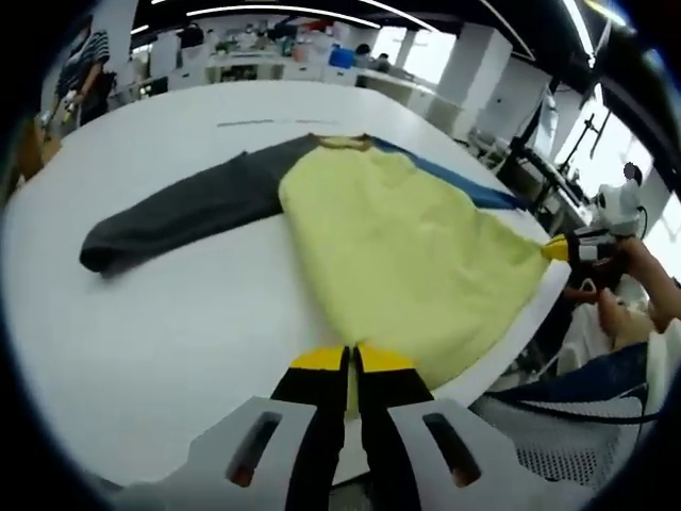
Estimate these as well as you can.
Q1. Do you see a white counter anywhere? Return a boolean.
A1. True

